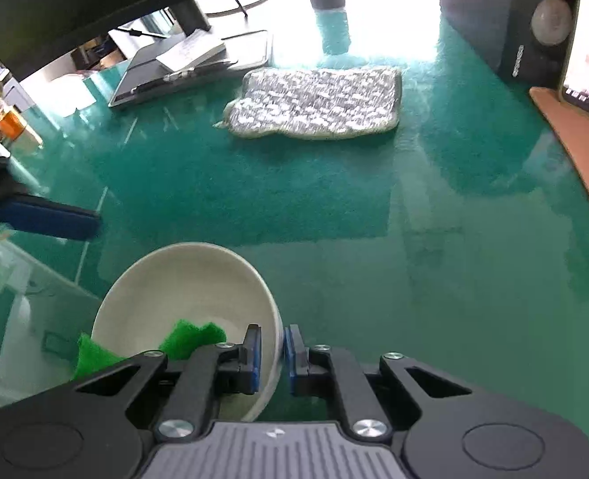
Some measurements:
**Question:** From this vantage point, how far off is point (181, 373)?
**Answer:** It's roughly 3.2 inches from the lens.

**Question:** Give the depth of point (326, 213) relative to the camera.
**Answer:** Approximately 9.6 inches.

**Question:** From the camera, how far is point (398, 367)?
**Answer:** It's 3.2 inches away.

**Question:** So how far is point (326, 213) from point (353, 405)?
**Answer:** Estimated: 7.4 inches.

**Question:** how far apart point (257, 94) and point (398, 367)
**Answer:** 12.1 inches or so.

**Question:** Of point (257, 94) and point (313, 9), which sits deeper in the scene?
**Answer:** It would be point (313, 9).

